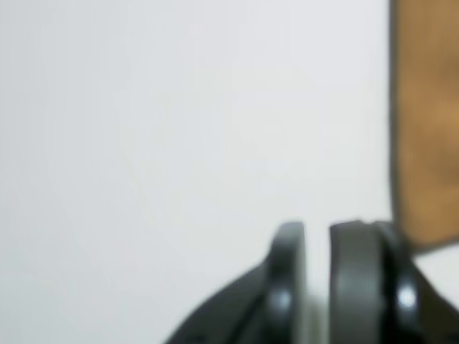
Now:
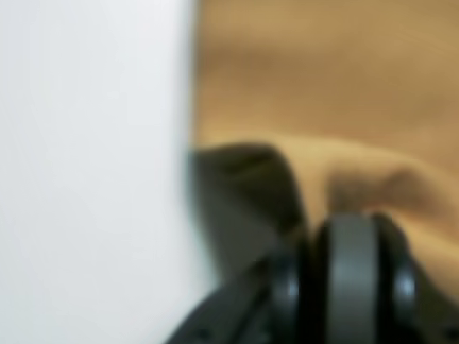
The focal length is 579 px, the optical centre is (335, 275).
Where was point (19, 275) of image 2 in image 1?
[149, 47]
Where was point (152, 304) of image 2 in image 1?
[270, 78]
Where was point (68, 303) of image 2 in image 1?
[193, 76]
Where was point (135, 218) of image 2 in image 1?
out of view
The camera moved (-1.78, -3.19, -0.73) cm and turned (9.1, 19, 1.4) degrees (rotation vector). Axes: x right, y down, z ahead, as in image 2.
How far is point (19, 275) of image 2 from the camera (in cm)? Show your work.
Same point in image 1: (149, 47)
Lens distortion: small
Corrected for the turn = (149, 47) rotated by (-9.1, -19, -1.4) degrees = (-86, 125)
Parallax in y = 125 - 275 = -150 px
Pixels from centre = 125 - 275 = -150 px
Depth = (focal length * move down - pixels from centre * move ahead) / parallax = (579 * (-3.19) - (-150) * (-0.73)) / (-150) = (-1847.01 - 109.5) / (-150) = -1956.51 / (-150) = 13.0 cm
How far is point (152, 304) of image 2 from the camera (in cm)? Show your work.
Same point in image 1: (270, 78)
Lens distortion: small
Corrected for the turn = (270, 78) rotated by (-9.1, -19, -1.4) degrees = (63, 167)
Parallax in y = 167 - 304 = -137 px
Pixels from centre = 167 - 275 = -108 px
Depth = (focal length * move down - pixels from centre * move ahead) / parallax = (579 * (-3.19) - (-108) * (-0.73)) / (-137) = (-1847.01 - 78.84) / (-137) = -1925.85 / (-137) = 14.1 cm
